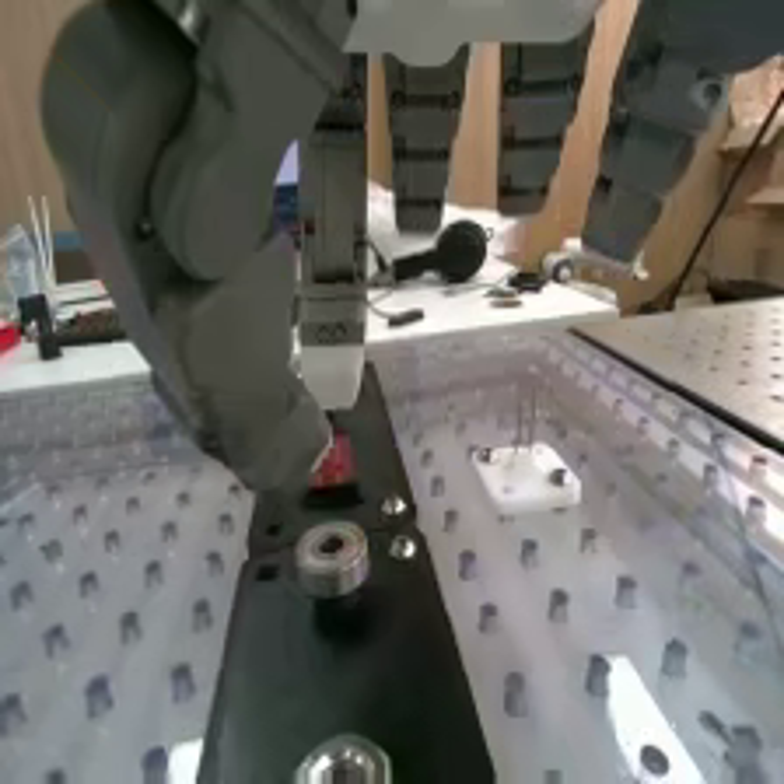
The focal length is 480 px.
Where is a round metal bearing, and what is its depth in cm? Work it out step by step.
Position in the image: (334, 558)
Endpoints: (295, 560), (369, 560)
Span in pixels = 369 - 295 = 74 px
Real span ≈ 2.3 cm
Distance from the camera = focal length × real span / span in pixels = 480 × 2.3 / 74 = 14.9 cm
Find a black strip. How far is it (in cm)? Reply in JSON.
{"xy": [411, 673], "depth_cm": 13.2}
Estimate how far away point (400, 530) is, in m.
0.186
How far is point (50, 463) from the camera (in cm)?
27.7
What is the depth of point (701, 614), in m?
0.150
